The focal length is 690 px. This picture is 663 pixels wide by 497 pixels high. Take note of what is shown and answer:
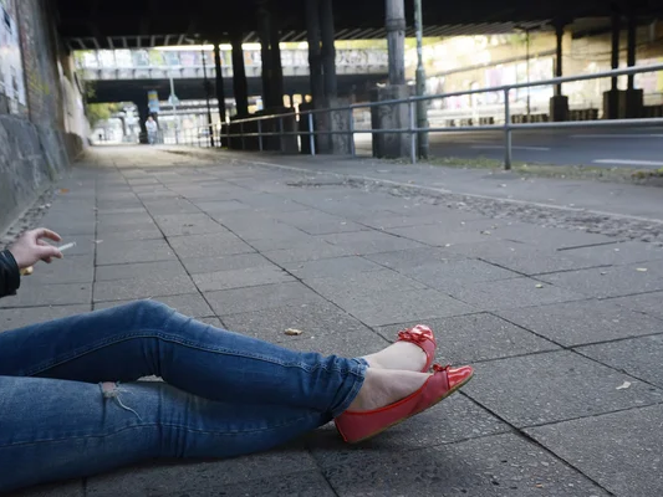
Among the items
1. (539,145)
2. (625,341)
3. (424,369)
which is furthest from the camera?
(539,145)

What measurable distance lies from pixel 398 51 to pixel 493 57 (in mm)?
37907

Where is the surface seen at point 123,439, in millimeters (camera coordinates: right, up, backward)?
(-518, -476, -1720)

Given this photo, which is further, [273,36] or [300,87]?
[300,87]

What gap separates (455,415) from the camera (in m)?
2.09

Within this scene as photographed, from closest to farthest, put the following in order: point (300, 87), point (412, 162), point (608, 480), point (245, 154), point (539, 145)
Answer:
point (608, 480), point (412, 162), point (539, 145), point (245, 154), point (300, 87)

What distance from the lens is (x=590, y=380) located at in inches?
89.5

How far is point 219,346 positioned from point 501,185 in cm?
644

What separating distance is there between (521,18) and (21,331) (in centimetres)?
3164

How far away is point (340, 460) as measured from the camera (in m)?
1.86

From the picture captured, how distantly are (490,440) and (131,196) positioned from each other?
7580mm

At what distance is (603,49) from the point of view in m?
38.3

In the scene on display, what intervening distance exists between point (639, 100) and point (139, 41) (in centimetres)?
2313

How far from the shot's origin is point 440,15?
28458 mm

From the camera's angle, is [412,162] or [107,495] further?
[412,162]

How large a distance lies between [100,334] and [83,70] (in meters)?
45.2

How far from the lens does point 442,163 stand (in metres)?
11.3

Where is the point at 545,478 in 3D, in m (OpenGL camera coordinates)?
(0.52, -0.56, -1.69)

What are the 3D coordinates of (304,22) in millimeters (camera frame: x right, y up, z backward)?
(-1065, 8773, -26937)

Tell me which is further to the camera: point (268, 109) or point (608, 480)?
point (268, 109)

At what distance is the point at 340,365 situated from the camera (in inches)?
73.4

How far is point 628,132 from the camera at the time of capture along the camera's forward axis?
18.2 m

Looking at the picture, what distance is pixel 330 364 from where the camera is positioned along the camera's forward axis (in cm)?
185
